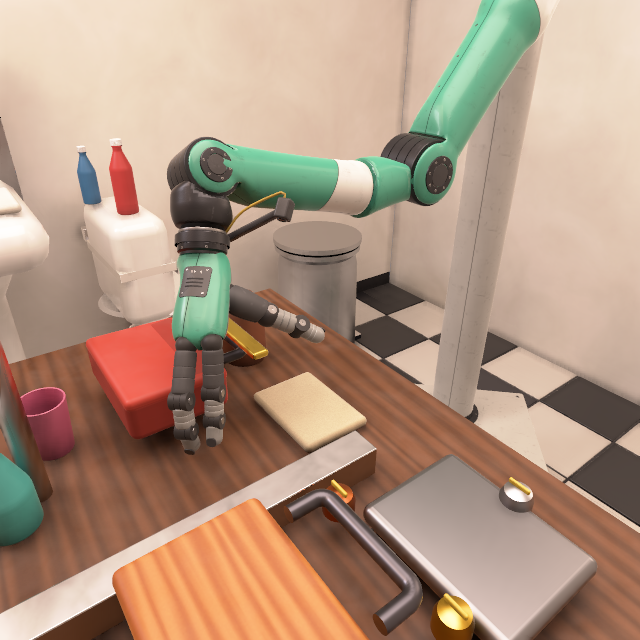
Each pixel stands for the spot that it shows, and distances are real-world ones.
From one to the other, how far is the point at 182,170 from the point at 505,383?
6.158 feet

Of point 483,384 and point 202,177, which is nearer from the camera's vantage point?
point 202,177

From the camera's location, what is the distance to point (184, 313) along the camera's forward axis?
55.7 centimetres

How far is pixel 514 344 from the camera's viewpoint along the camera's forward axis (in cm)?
241.9

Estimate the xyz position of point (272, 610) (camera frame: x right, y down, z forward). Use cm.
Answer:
(-3.6, 22.1, 38.4)

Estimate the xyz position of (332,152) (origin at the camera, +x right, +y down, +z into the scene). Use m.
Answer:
(0.060, -0.804, 2.422)

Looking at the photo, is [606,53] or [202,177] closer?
[202,177]

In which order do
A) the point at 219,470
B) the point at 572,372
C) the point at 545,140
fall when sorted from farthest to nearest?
the point at 572,372
the point at 545,140
the point at 219,470

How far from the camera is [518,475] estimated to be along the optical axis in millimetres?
603

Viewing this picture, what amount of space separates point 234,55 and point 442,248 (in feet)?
4.415

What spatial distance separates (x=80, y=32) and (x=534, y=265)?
6.391 ft

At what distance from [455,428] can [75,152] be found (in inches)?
66.05

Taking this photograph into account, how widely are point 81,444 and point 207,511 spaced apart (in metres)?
0.240

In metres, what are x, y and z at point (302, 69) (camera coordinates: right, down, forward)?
(-0.075, -1.072, 2.160)

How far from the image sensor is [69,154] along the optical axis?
5.778 feet

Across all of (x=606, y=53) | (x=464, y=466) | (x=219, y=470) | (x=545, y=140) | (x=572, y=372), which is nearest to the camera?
(x=464, y=466)

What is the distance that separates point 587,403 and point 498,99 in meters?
1.441

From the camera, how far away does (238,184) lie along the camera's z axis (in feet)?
2.043

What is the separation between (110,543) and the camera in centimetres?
51.8

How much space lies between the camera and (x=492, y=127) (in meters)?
1.078

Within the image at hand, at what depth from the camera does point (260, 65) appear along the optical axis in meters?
2.043

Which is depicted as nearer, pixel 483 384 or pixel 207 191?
pixel 207 191

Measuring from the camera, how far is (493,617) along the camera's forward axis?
1.357ft
